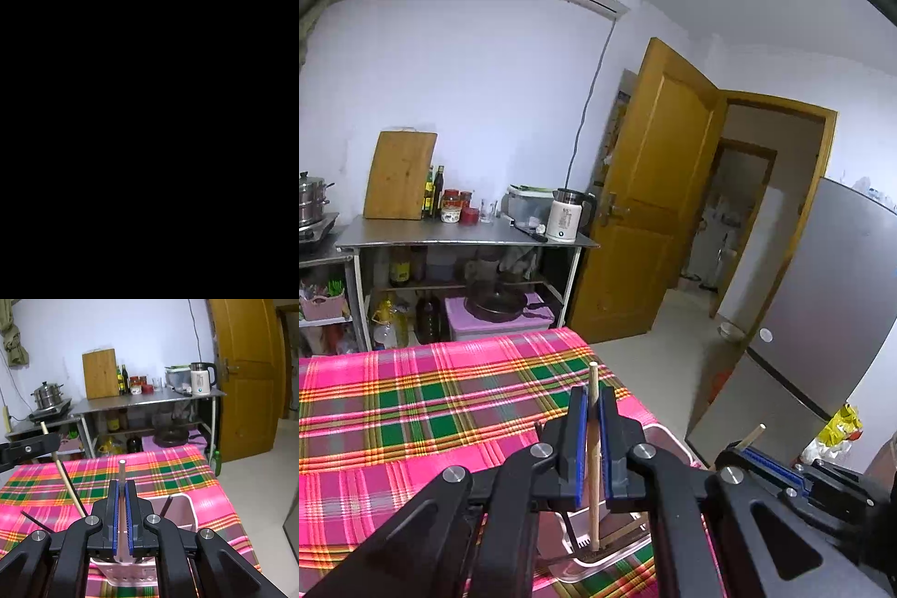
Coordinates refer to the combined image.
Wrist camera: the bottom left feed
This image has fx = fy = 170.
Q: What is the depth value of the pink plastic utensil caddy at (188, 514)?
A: Depth: 0.24 m.
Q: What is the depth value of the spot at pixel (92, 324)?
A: Depth: 1.22 m.
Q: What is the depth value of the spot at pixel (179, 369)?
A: Depth: 1.29 m.
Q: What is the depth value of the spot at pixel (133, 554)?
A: Depth: 0.07 m.
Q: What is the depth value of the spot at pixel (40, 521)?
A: Depth: 0.37 m.
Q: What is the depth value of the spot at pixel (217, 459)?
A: Depth: 1.41 m.
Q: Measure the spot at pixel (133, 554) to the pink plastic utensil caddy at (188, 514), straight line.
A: Approximately 0.19 m.
